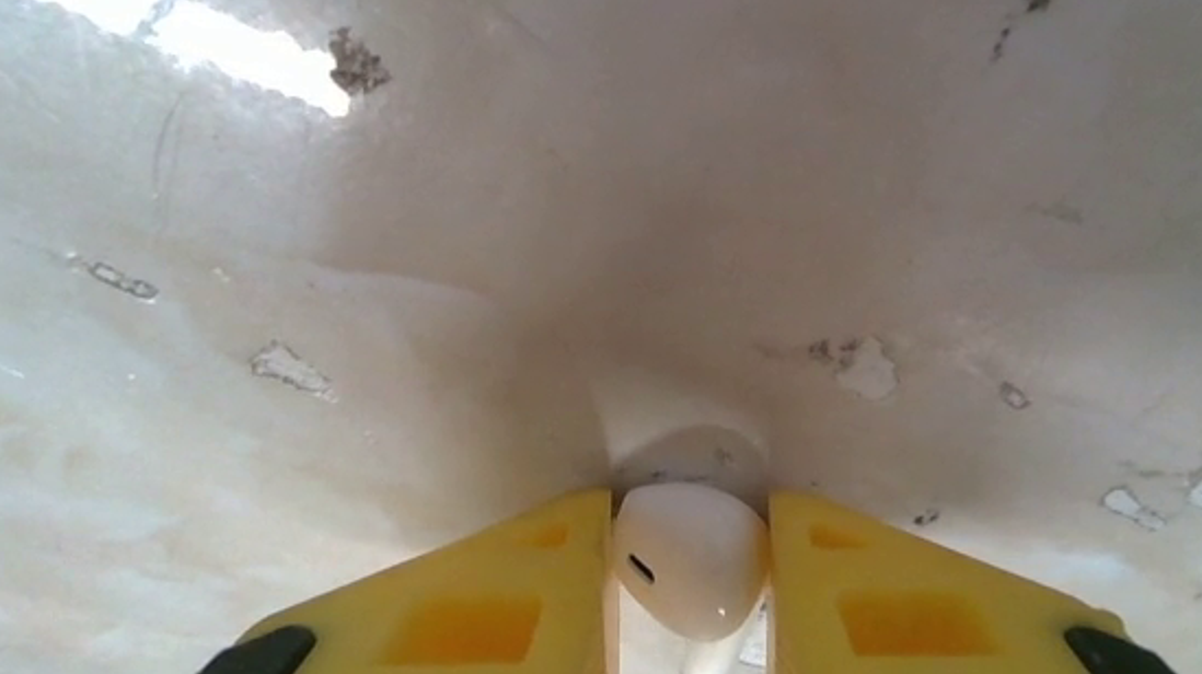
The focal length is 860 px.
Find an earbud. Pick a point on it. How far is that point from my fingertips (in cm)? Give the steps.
Where the fingertips would meet: at (693, 535), depth ≈ 9.3 cm
Earbud: at (690, 545), depth ≈ 8.6 cm
Ahead = object depth - fingertip depth = 8.6 - 9.3 = -0.7 cm
Right of the fingertips ≈ 0.0 cm
Down from the fingertips ≈ -0.2 cm
Distance = sqrt(ahead^2 + right^2 + down^2) = sqrt((-0.7)^2 + 0.0^2 + (-0.2)^2) = 0.7 cm
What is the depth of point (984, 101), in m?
0.07
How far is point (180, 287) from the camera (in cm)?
7.5
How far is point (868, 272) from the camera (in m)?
0.08
